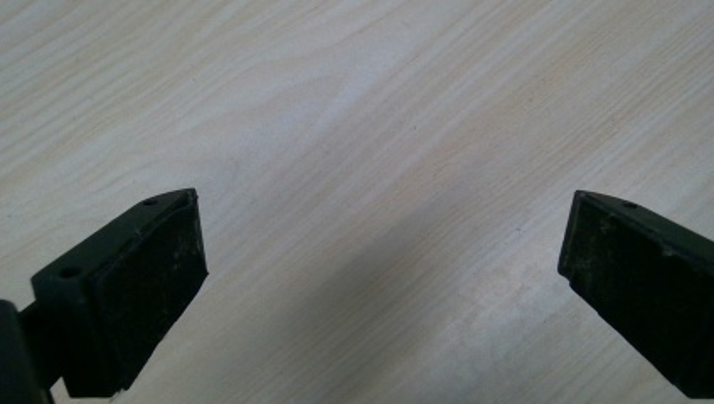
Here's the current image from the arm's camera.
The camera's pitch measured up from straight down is 9 degrees.
